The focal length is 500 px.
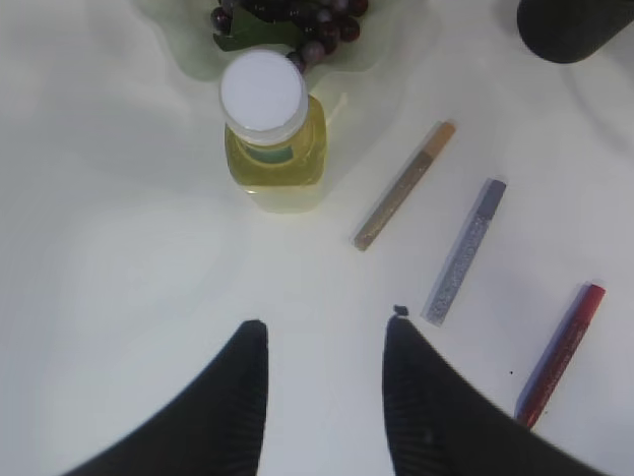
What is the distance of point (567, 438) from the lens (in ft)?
1.344

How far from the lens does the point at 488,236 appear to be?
421 mm

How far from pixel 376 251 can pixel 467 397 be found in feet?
1.102

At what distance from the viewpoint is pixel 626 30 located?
43.6 centimetres

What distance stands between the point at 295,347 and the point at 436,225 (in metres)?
0.155

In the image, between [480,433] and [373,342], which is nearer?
[480,433]

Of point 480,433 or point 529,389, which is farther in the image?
point 529,389

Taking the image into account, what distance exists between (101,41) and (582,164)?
427 mm

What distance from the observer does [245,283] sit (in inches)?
16.44

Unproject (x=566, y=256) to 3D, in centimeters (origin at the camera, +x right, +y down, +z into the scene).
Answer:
(20.8, 1.5, 42.0)

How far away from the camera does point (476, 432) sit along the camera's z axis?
7.4 centimetres

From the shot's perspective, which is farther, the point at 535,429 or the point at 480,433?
the point at 535,429

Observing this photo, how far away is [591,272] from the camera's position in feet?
1.376

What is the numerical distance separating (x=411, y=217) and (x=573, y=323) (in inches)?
6.05

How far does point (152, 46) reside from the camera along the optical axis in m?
0.433

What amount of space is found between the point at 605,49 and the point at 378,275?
0.279 metres

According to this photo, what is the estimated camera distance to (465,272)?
41.1cm

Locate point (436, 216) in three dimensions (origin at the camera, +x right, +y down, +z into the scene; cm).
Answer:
(10.1, -1.9, 42.2)

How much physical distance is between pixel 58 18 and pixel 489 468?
49.6cm

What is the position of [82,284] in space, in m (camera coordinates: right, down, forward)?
(-0.194, 0.038, 0.418)

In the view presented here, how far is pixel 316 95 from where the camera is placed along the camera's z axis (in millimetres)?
430
